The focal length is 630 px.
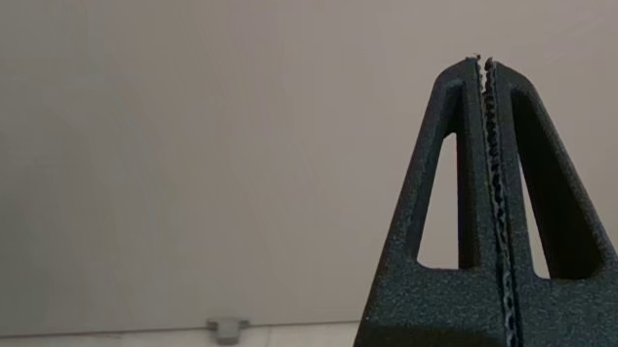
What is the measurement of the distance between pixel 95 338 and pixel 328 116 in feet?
1.663

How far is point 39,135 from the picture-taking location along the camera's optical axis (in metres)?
0.654

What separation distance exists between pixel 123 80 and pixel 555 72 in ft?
1.298

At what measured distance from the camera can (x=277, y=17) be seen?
1.743ft

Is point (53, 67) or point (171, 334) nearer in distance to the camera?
point (53, 67)

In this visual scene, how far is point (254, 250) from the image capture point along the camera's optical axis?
78.4 centimetres

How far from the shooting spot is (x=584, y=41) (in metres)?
0.523

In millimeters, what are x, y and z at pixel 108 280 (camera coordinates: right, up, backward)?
(-239, -129, -838)

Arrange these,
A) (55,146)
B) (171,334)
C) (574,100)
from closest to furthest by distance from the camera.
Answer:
(574,100) → (55,146) → (171,334)

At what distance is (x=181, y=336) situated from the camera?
2.968 feet

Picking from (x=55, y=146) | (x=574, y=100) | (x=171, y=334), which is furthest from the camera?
(x=171, y=334)

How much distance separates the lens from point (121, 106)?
0.620m

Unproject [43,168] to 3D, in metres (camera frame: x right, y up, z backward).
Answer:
(-0.263, 0.008, -0.690)

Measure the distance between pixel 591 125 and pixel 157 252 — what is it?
51.7 cm

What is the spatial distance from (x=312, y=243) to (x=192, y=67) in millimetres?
283

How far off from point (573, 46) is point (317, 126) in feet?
0.840

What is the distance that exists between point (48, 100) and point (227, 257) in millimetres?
283

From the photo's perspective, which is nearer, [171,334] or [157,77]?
[157,77]

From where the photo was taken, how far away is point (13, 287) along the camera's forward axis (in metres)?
0.859

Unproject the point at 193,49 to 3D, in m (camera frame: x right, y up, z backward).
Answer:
(-0.097, 0.109, -0.563)

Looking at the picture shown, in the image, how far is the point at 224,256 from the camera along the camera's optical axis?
2.611 feet

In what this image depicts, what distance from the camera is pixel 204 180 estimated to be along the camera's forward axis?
2.272 feet

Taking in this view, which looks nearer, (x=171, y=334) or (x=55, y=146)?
(x=55, y=146)
